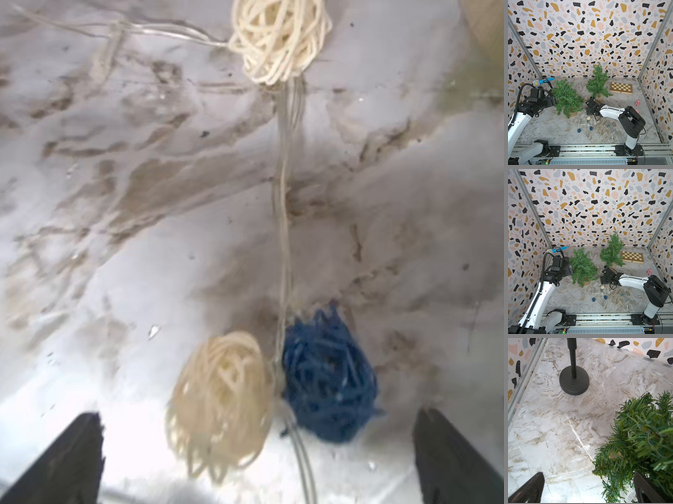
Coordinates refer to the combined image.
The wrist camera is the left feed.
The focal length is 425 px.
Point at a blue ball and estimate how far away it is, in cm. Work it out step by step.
Position in the image: (327, 381)
Opposite edges: (284, 398), (367, 357)
Span in pixels = √((367 − 284)² + (398 − 357)²) = 93 px
True span ≈ 2.4 cm
Depth = focal length × true span / span in pixels = 425 × 2.4 / 93 = 11.0 cm
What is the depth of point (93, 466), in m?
0.092
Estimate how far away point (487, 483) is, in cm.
7.1
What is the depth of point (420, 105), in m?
0.132
